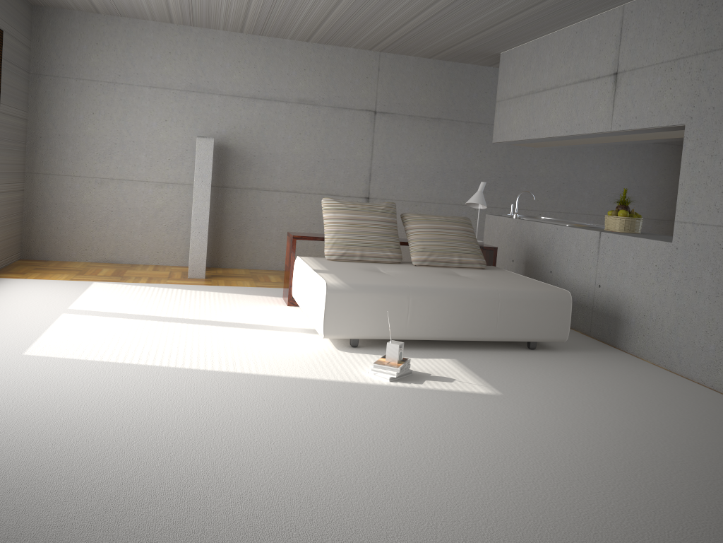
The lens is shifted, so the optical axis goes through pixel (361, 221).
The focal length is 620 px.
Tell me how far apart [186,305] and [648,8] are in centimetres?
499

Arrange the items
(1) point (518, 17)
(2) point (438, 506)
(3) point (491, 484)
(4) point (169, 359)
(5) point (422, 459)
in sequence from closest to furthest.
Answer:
(2) point (438, 506)
(3) point (491, 484)
(5) point (422, 459)
(4) point (169, 359)
(1) point (518, 17)

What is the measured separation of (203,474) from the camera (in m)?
2.66

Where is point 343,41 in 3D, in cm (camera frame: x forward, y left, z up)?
(828, 24, 239)

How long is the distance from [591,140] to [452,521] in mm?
5327

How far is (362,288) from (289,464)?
2113 millimetres

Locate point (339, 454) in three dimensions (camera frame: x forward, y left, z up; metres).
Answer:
(2.97, 0.11, -1.10)

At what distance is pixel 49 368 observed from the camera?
152 inches

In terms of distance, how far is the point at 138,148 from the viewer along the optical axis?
8074 mm

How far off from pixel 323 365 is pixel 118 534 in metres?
2.26

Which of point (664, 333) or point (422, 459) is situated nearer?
point (422, 459)

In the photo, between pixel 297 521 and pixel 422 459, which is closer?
pixel 297 521

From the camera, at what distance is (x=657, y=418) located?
3821 mm

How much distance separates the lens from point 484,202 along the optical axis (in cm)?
688

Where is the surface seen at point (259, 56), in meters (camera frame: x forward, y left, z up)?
(8.36, 1.37, 2.20)

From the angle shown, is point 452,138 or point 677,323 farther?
point 452,138

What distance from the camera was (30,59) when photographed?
7.69 metres

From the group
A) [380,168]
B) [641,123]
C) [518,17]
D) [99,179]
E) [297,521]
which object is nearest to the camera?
[297,521]

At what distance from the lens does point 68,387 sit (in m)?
3.56

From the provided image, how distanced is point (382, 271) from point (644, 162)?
620 cm

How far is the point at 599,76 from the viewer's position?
6125 millimetres

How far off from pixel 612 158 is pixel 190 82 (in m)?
6.44

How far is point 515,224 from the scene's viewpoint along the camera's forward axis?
7575 millimetres
